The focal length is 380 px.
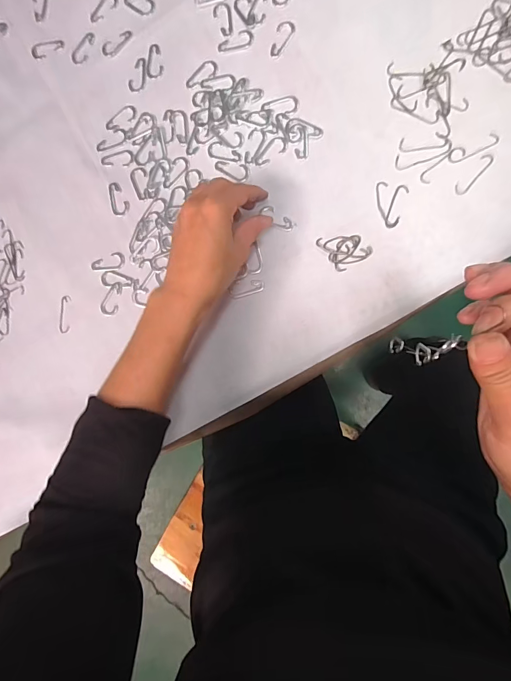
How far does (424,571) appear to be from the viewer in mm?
294

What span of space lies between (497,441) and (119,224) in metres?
0.38

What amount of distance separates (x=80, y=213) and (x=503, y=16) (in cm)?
44.7

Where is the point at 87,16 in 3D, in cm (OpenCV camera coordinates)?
(-18.4, -35.3, 42.0)

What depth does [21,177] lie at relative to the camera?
0.42m

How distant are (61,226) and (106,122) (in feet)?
0.40

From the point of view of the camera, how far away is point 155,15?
0.41 metres

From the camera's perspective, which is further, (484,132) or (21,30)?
(21,30)

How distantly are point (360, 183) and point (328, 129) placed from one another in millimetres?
63

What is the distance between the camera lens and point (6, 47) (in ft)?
1.40

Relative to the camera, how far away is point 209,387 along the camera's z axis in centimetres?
37.1

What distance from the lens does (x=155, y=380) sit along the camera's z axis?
0.944 feet

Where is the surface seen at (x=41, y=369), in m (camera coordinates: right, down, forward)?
(-0.232, 0.032, 0.397)

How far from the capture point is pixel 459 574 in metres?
0.30

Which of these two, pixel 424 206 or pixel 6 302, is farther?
pixel 6 302

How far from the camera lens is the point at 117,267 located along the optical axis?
1.308 feet

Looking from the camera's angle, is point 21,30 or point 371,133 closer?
point 371,133

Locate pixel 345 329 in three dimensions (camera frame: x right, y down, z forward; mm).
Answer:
(85, -10, 364)

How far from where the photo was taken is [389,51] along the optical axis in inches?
14.93

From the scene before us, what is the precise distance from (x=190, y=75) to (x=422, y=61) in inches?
8.93

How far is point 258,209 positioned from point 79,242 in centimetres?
19.6
